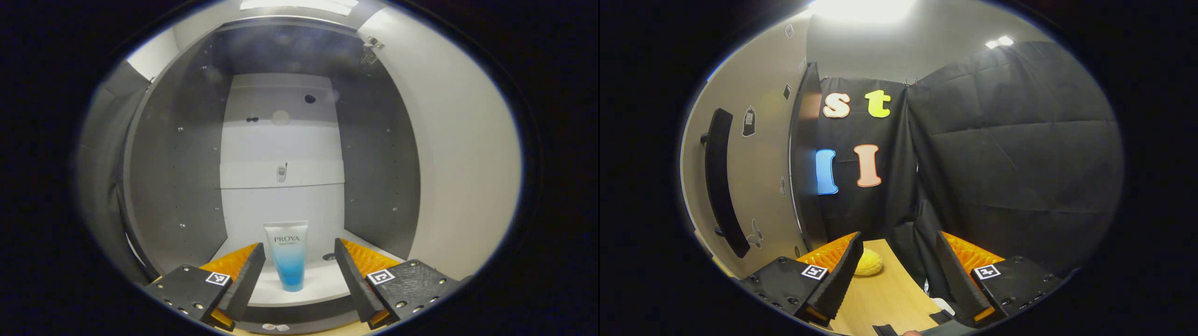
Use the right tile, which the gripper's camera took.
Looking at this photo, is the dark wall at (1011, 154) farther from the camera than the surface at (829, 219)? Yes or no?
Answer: No
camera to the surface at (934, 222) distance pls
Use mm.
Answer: I'd estimate 835 millimetres.
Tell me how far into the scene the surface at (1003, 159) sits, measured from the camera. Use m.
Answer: Close to 0.452 metres.
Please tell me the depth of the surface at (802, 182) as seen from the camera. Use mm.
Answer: 354 millimetres.
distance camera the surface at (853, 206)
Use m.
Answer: 0.855 metres.
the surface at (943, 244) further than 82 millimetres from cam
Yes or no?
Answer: Yes
